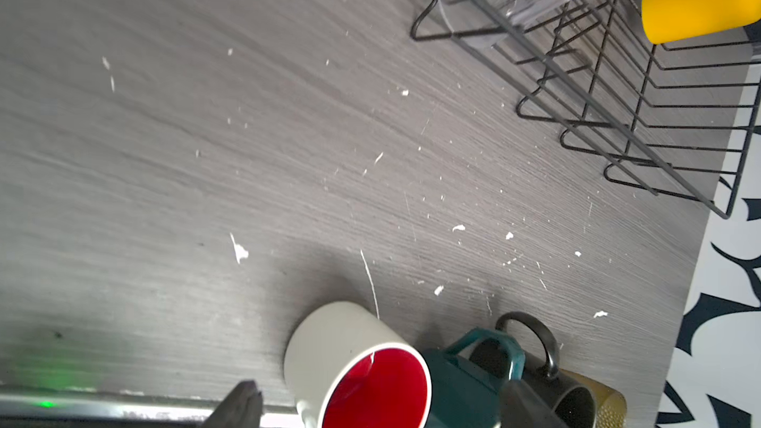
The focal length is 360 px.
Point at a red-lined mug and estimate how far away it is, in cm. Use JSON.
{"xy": [362, 391], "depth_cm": 28.4}
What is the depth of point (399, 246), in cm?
30.7
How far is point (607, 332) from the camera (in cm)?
49.7
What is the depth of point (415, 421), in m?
0.25
